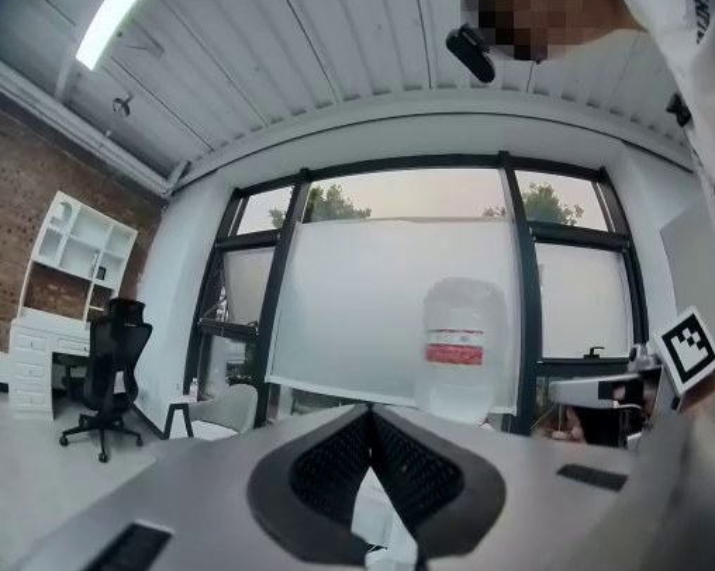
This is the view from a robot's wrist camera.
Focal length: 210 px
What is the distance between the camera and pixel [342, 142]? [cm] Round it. Approximately 158 centimeters
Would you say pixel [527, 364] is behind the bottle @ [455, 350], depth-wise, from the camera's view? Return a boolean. True
